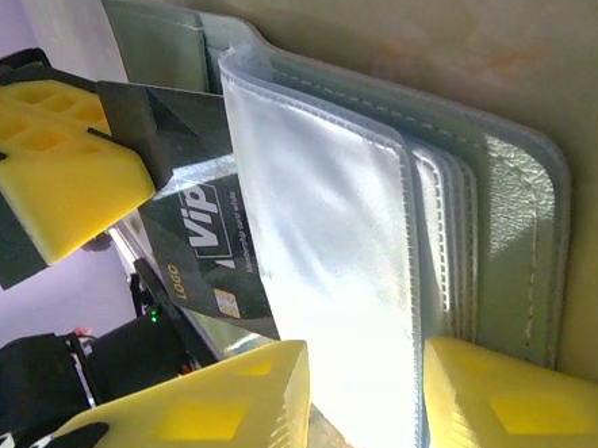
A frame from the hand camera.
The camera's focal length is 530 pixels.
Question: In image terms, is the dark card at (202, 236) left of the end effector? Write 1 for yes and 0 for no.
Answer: 1

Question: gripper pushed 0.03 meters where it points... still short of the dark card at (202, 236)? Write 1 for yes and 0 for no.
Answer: 1

